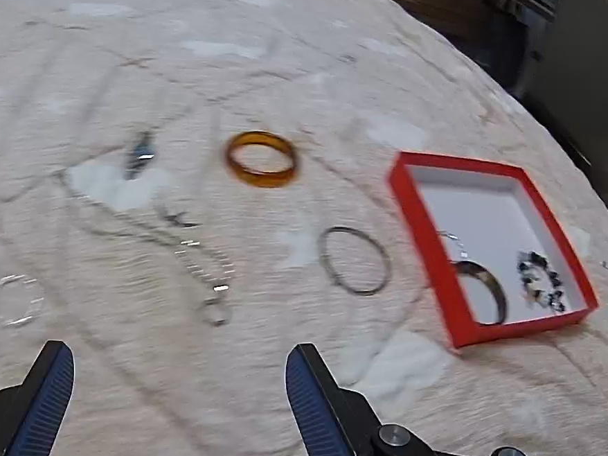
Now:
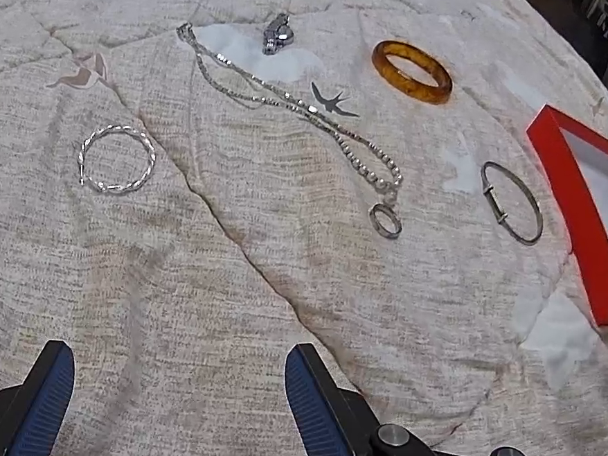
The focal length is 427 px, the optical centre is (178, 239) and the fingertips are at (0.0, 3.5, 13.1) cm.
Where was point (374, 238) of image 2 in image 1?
[198, 331]
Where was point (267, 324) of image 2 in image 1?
[122, 403]
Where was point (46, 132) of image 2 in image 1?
out of view
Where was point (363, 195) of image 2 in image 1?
[193, 296]
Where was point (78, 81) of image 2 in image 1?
out of view
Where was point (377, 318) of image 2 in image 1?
[198, 390]
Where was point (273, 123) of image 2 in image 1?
[124, 251]
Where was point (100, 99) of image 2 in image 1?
out of view
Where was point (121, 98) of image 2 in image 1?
[13, 252]
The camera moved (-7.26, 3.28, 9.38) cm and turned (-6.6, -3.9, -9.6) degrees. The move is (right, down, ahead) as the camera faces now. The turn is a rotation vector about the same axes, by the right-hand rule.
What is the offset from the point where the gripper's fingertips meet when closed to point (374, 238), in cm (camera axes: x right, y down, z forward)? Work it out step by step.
In image 1: (198, 331)
Lens distortion: too large to triangulate
Estimated depth ≈ 20.3 cm
Right of the camera ≈ 10.1 cm
Down from the camera ≈ 0.0 cm
Offset = (right, down, depth) - fingertips = (10.1, 0.0, 20.3) - (0.0, 3.5, 13.1) = (10.1, -3.5, 7.2) cm
Would closing now pinch that exact spot? no
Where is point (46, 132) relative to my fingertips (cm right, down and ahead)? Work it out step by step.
In image 1: out of view, so can't triangulate
Estimated depth ≈ 21.1 cm
Right of the camera ≈ -6.9 cm
Down from the camera ≈ -5.6 cm
Offset = (right, down, depth) - fingertips = (-6.9, -5.6, 21.1) - (0.0, 3.5, 13.1) = (-6.9, -9.1, 8.0) cm
Would closing now pinch that exact spot? no
